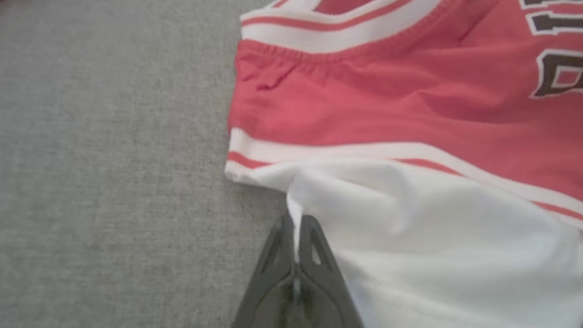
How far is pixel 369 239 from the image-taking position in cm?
10.0

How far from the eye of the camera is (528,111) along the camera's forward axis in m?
0.145

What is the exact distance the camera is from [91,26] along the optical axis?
147 millimetres

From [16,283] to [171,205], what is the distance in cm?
4.7

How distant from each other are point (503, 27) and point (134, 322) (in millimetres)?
188

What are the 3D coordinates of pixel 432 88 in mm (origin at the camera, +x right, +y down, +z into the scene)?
(66, -36, 149)

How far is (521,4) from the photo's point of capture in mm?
144

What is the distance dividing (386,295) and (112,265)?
0.275 feet

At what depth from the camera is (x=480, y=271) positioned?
9.5 centimetres

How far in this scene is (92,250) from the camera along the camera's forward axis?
0.295 ft

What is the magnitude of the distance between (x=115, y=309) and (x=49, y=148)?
6.1cm

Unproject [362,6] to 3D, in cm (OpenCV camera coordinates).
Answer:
(3.4, -7.4, 15.3)

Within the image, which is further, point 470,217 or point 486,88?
point 486,88

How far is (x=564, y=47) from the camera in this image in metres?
0.133

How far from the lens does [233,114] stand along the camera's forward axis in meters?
0.117

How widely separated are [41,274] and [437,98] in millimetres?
162

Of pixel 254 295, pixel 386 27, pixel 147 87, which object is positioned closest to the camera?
pixel 254 295

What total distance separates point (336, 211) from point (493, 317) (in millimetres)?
62

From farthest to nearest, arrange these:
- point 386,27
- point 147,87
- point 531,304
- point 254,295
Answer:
point 386,27 > point 147,87 > point 531,304 > point 254,295

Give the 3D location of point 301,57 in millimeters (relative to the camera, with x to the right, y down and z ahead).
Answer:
(5, -48, 147)

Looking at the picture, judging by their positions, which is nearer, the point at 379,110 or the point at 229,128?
the point at 229,128

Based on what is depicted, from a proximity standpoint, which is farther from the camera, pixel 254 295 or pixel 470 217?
pixel 470 217

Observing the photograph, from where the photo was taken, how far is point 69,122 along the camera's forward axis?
4.45 inches
